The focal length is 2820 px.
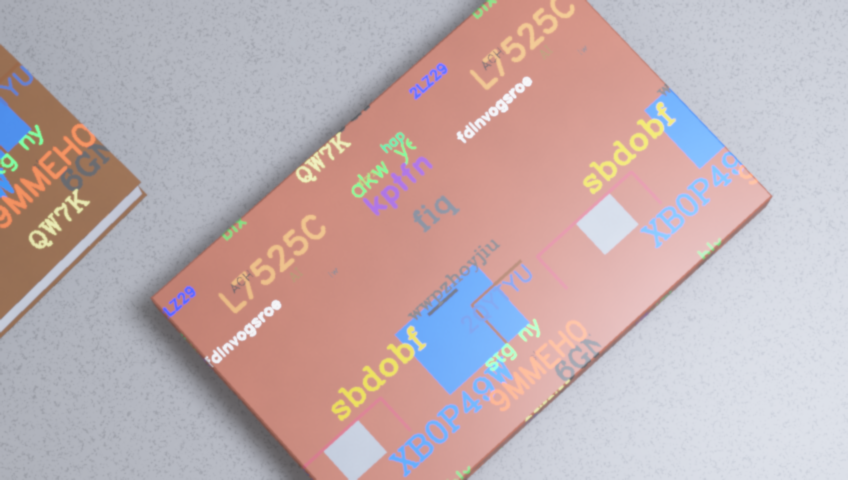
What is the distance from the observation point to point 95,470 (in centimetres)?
124.9

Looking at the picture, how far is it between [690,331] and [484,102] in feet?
0.452

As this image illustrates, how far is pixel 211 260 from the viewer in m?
1.240

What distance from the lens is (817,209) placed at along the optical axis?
1271 mm

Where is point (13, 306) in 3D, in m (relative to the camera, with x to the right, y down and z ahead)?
(-0.180, 0.029, 1.233)

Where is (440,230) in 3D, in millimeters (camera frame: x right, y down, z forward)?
(7, -4, 1243)

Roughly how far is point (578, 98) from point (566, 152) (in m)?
0.025

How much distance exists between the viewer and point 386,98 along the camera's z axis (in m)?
1.254

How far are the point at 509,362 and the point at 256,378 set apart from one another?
11.1 centimetres

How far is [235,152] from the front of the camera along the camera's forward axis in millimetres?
1276

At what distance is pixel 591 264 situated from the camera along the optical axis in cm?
124.0

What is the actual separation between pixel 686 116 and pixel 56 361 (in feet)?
0.988

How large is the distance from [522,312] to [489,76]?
0.352ft

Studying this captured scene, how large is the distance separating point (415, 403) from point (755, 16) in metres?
0.240

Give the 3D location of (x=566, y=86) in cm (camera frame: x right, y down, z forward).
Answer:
(6.3, -6.8, 125.5)

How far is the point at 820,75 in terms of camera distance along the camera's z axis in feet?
4.206

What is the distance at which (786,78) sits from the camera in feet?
4.205

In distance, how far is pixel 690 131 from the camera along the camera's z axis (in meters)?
1.251
